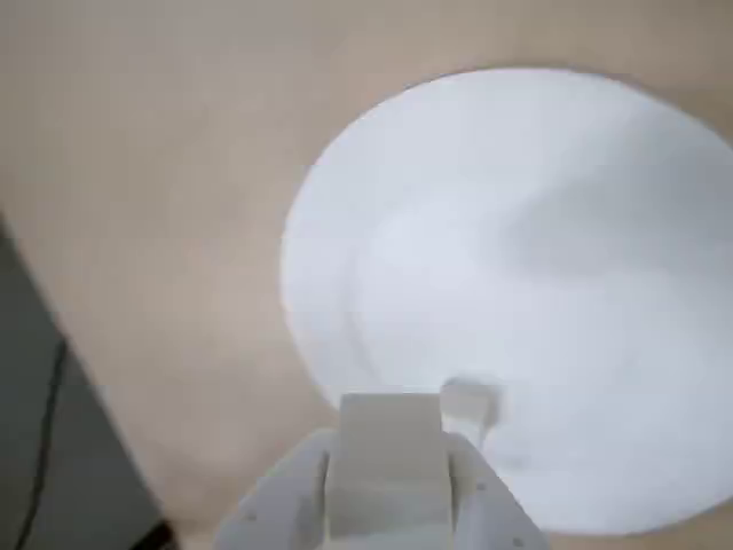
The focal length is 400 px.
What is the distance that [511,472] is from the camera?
0.180m
